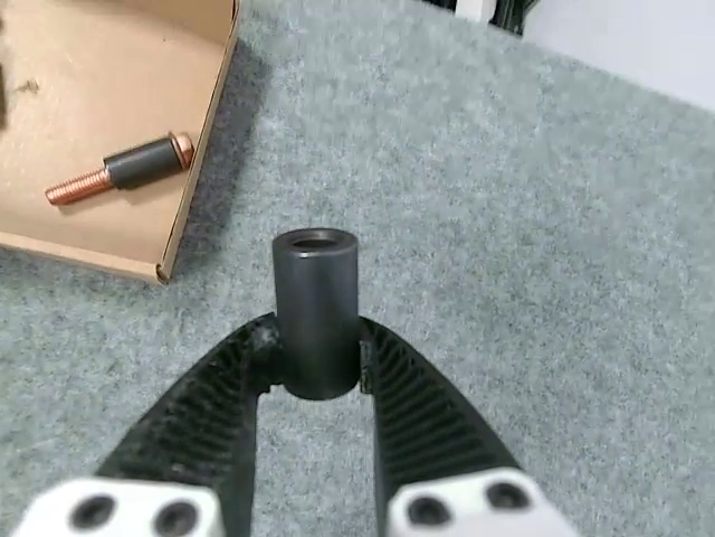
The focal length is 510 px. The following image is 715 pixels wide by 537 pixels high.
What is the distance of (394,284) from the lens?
0.292m

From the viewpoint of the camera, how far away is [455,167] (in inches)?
12.12

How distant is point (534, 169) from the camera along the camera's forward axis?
31.8cm

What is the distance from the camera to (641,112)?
1.119 feet

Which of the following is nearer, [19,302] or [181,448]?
[181,448]

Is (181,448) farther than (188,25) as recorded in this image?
No

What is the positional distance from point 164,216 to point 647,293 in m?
0.294

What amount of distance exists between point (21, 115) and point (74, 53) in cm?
4.3

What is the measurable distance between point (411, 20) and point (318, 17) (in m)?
0.058

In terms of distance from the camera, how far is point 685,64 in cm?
53.8

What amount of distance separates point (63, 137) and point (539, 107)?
27.7cm

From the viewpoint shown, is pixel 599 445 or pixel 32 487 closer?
pixel 32 487

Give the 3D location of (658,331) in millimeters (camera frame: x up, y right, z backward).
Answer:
(-44, 193, -320)

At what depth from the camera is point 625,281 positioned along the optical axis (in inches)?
12.61

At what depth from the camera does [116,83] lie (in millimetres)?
273

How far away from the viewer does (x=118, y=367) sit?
0.253 m

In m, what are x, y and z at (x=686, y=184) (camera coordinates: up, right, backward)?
(0.052, 0.223, -0.339)

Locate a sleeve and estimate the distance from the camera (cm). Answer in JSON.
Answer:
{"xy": [317, 291], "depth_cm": 11.2}
